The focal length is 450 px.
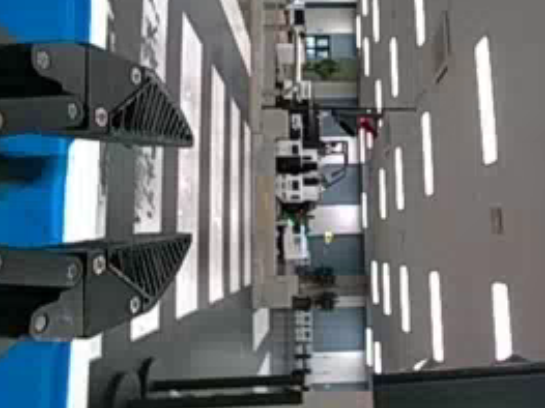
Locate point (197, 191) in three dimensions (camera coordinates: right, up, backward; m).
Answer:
(-0.575, 0.102, -3.669)

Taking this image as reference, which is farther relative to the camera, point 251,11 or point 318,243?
point 318,243

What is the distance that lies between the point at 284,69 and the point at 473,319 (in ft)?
18.641

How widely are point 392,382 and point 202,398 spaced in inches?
41.35

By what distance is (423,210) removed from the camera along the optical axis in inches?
263.01

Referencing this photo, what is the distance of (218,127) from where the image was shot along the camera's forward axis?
4493 millimetres

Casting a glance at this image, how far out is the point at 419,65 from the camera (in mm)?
6549

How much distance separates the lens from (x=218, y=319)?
13.680 ft

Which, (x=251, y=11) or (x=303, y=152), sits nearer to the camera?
(x=251, y=11)

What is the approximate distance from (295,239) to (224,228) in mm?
4274

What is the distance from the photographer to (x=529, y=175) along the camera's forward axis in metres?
3.314

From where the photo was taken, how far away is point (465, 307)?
16.046 feet

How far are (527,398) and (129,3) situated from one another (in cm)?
260.4

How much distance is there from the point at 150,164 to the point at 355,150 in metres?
8.606

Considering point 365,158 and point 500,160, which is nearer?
point 500,160

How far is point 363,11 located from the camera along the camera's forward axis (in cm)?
1016.6

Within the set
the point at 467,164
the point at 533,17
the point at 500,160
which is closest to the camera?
the point at 533,17

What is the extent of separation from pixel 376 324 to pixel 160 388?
8855 millimetres

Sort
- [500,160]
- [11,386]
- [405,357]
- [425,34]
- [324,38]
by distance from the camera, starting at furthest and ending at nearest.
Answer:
[324,38] > [405,357] > [425,34] > [500,160] > [11,386]

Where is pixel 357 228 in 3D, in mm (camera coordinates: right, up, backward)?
(2120, -612, -10958)

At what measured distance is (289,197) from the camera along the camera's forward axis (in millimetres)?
8667

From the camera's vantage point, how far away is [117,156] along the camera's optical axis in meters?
2.290

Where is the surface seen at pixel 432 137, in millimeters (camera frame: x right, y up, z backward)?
(2262, 942, -6098)
